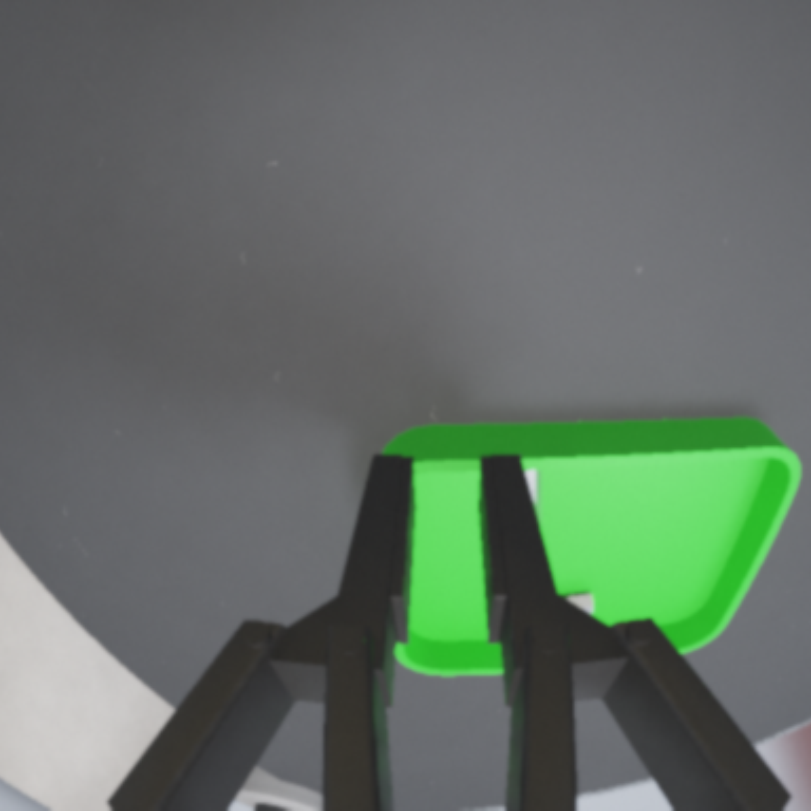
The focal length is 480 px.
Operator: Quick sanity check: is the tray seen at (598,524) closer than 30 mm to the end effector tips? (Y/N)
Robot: N
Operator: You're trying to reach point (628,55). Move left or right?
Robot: Right
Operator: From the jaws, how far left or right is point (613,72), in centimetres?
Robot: 3.9 cm right
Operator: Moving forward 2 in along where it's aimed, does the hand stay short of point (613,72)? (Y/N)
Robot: N
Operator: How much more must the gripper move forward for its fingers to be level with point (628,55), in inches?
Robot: Approximately 1.2 in
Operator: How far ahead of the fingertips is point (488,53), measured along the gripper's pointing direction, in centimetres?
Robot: Approximately 3.1 cm
